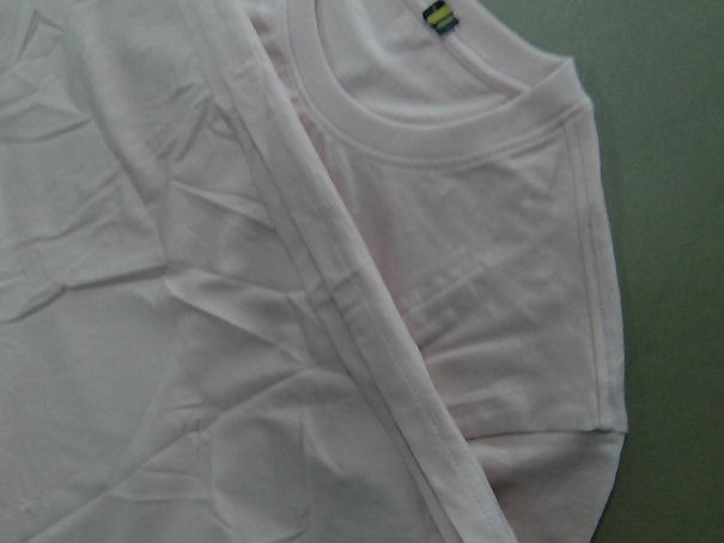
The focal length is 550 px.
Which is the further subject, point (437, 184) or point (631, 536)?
point (437, 184)

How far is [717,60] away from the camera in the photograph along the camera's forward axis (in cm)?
21.5

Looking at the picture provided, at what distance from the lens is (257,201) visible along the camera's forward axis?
28.0cm

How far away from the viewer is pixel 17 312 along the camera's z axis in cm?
33.2

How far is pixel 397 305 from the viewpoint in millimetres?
248

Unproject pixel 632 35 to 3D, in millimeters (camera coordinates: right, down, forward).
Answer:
(112, -98, 227)

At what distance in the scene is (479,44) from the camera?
0.250m

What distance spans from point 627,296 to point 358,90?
15.3 centimetres

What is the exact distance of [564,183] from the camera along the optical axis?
0.751 feet

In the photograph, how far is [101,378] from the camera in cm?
30.2

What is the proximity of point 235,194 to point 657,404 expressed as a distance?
0.213 m

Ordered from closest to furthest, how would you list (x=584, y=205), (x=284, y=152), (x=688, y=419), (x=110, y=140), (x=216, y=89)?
(x=688, y=419), (x=584, y=205), (x=284, y=152), (x=216, y=89), (x=110, y=140)

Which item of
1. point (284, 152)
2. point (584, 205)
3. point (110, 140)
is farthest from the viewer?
point (110, 140)

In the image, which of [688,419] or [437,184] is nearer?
[688,419]

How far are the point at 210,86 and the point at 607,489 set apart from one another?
0.270 metres

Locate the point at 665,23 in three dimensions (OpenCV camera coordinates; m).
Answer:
(0.124, -0.101, 0.223)

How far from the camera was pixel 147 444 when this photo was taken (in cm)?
28.5

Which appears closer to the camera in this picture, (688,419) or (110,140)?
(688,419)

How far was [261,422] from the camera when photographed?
0.263 metres

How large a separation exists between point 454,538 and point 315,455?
6.9 centimetres

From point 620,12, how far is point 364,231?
0.467 ft

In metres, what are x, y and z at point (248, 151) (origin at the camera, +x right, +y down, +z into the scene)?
(-0.059, -0.062, 0.286)

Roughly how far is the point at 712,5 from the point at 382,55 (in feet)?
0.454
